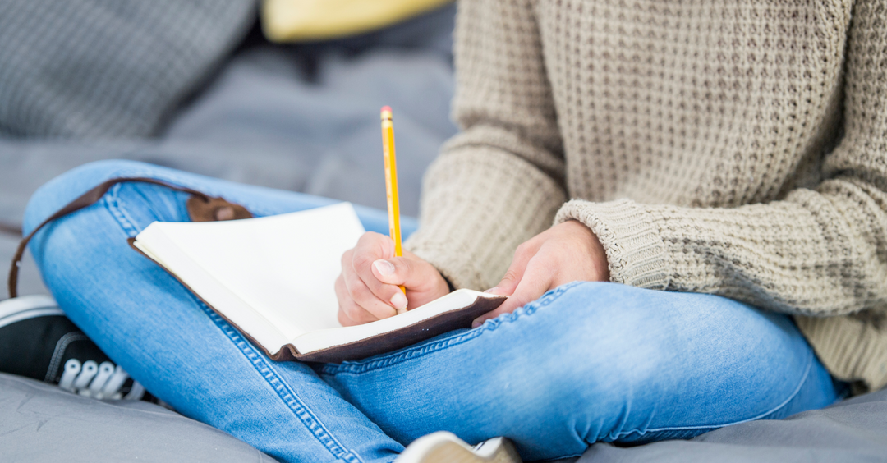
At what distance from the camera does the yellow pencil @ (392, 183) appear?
Estimated at 21.7 inches.
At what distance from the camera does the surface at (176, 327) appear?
Estimated at 22.3 inches.
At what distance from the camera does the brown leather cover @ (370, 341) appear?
Estimated at 18.8 inches.
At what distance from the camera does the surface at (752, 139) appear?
Estimated at 23.7 inches.
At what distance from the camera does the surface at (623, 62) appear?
Estimated at 26.8 inches.
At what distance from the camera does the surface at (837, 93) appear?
Estimated at 23.7 inches.
